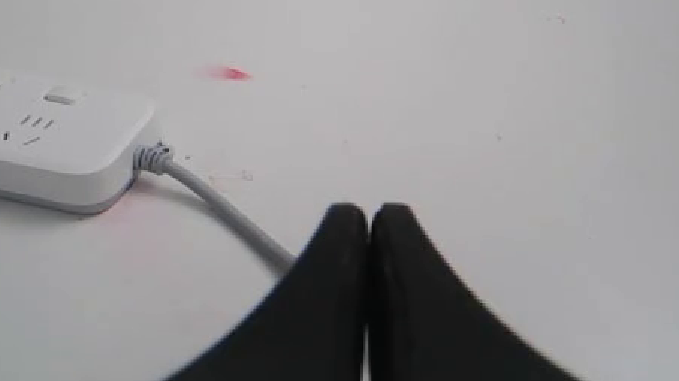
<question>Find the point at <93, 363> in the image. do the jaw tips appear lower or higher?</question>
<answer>higher</answer>
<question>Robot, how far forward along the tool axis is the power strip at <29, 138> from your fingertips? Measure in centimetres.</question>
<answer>23.4 cm</answer>
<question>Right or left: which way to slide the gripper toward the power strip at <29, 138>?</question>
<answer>left</answer>
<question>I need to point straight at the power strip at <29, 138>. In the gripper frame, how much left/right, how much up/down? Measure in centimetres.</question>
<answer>16.1 cm to the left and 7.6 cm down</answer>
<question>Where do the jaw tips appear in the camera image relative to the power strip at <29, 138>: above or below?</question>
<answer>below</answer>
